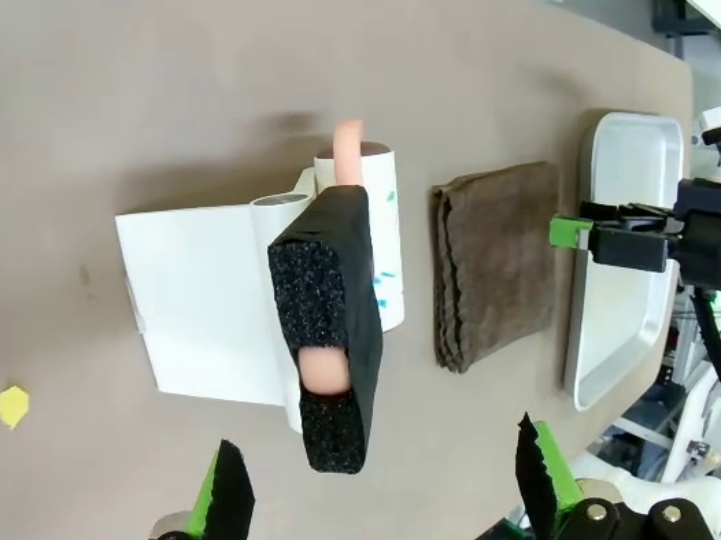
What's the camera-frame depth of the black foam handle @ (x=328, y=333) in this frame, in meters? Approximately 0.139 m.
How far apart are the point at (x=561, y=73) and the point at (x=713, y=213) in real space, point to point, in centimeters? Approximately 21.0 cm.
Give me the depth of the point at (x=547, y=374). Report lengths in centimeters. Approximately 53.4 cm.
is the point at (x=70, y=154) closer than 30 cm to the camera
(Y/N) Y.
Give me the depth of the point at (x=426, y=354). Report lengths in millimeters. Approximately 396 mm.
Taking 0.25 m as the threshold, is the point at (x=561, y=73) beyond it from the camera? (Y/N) Y.
